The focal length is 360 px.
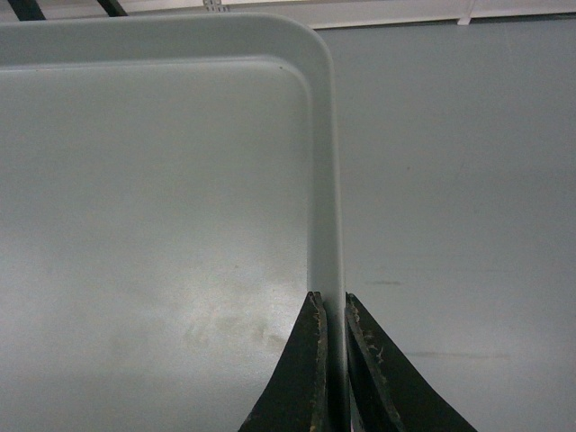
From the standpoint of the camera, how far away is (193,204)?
12.3 centimetres

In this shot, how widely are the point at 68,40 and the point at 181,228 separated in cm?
9.8

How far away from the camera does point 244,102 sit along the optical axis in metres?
0.143

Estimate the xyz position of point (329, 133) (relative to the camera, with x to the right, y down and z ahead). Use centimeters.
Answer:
(1.3, -3.1, 12.8)

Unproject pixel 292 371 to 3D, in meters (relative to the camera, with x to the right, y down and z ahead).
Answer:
(0.000, 0.029, 0.069)

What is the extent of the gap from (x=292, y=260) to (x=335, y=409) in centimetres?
4.6

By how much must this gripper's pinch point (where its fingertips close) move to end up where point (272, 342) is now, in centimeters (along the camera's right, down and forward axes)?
(-1.5, 1.1, 0.1)

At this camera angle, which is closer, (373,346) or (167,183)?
(373,346)

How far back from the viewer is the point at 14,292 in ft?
0.382

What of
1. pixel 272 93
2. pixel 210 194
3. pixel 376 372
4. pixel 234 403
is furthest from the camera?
pixel 272 93

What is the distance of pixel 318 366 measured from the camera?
7.1 centimetres

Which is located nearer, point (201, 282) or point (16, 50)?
point (201, 282)

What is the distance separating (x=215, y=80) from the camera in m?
0.148

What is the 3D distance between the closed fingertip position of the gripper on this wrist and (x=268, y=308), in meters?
0.018

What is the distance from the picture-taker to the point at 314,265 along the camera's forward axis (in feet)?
0.371

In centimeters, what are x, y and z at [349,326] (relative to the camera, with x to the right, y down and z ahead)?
(1.3, 2.4, 8.2)

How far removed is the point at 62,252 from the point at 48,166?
0.040m

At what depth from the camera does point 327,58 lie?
0.431 feet

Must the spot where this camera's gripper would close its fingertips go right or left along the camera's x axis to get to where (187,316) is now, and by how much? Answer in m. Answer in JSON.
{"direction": "left", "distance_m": 0.041}

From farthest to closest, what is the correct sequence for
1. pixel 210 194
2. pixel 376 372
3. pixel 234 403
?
pixel 210 194
pixel 234 403
pixel 376 372

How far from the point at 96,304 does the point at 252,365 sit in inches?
2.04

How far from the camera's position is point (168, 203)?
0.123 meters

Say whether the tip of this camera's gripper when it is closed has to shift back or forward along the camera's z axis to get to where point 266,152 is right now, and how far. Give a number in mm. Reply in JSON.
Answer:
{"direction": "forward", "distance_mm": 31}

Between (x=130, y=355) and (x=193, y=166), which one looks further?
(x=193, y=166)

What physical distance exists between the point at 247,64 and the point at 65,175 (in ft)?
0.275

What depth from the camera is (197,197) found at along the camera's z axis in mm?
124
